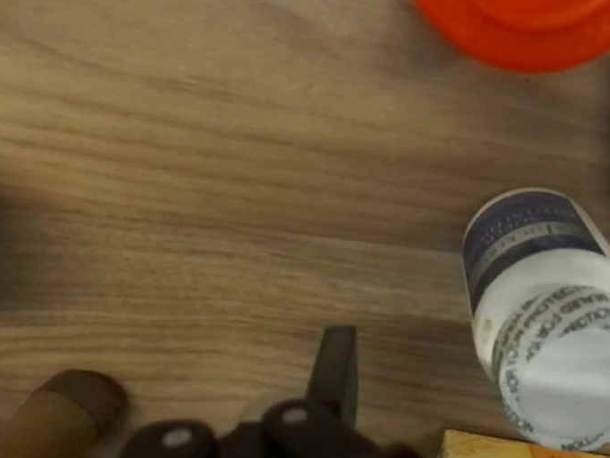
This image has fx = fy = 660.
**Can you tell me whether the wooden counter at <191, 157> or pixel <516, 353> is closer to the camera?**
Pixel <516, 353> is nearer.

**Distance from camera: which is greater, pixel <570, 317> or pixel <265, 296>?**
I think pixel <265, 296>.

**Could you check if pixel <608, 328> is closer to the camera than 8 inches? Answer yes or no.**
Yes

